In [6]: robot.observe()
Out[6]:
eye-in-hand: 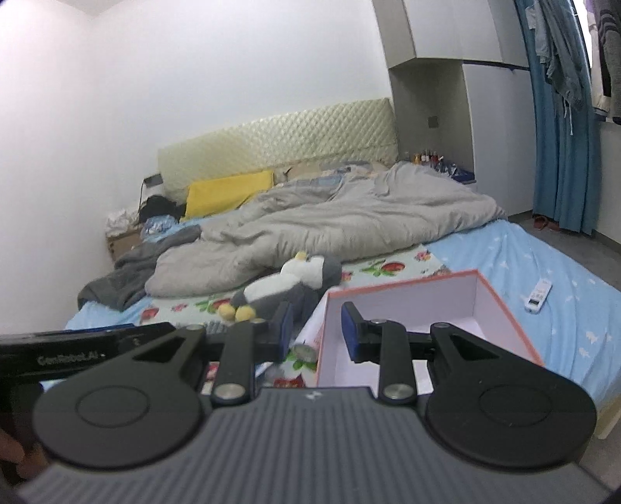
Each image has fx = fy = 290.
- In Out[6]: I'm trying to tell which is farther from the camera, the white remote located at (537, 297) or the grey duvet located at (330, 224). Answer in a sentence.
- Of the white remote located at (537, 297) and the grey duvet located at (330, 224), the more distant from the viewpoint is the grey duvet.
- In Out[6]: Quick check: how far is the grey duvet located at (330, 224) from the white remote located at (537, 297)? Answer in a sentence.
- A straight line from the grey duvet located at (330, 224) to the white remote located at (537, 297) would be 0.65 metres long.
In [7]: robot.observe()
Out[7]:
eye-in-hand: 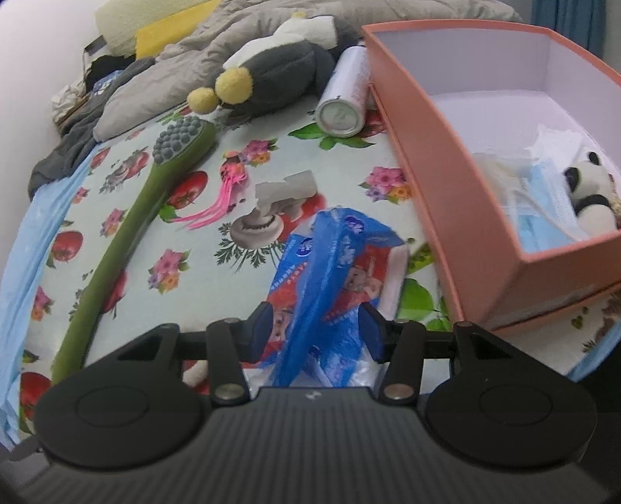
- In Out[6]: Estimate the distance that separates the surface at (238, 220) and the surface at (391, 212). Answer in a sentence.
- The 3D distance between the surface at (238, 220) and the surface at (391, 212) comes to 0.63 metres.
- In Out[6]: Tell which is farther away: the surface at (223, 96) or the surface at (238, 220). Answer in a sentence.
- Measured from the camera, the farther of the surface at (223, 96) and the surface at (238, 220) is the surface at (223, 96).
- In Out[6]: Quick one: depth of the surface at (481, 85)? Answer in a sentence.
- The camera is separated from the surface at (481, 85) by 1.54 metres.
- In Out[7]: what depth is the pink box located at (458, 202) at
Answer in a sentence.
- The pink box located at (458, 202) has a depth from the camera of 0.14 metres.
